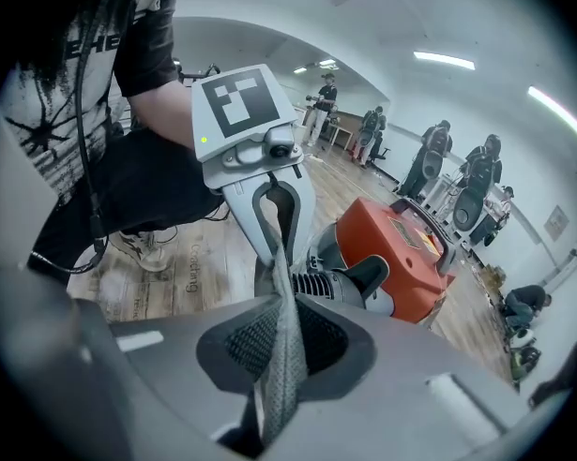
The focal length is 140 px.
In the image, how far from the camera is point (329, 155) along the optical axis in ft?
9.00

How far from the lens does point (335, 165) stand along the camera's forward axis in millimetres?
2157

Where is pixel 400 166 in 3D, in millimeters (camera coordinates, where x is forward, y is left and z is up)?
(3026, -3003, 1725)

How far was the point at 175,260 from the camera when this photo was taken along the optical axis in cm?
44.5

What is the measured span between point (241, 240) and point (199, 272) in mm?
218

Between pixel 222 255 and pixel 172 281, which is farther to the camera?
pixel 222 255

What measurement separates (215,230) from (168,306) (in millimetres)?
353

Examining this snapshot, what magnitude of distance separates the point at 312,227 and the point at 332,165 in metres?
1.75

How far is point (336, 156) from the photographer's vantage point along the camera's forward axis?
2828 millimetres

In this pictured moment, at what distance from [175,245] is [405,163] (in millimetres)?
4643

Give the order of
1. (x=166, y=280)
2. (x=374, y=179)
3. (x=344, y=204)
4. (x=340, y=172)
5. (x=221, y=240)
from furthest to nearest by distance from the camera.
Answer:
(x=374, y=179) → (x=340, y=172) → (x=344, y=204) → (x=221, y=240) → (x=166, y=280)

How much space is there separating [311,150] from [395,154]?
8.542 feet

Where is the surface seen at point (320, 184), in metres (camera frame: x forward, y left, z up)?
(1.333, -0.312, 0.456)

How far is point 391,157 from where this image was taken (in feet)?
10.47

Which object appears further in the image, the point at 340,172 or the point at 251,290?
the point at 340,172

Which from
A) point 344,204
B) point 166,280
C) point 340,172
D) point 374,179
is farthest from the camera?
point 374,179

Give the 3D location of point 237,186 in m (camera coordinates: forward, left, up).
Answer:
(0.121, 0.046, 0.039)

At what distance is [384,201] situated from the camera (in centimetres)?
160.9

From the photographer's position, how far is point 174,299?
359mm

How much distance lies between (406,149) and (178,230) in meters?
4.74

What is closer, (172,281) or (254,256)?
(172,281)

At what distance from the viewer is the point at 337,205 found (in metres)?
1.10

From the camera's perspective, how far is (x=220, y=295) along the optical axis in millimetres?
421
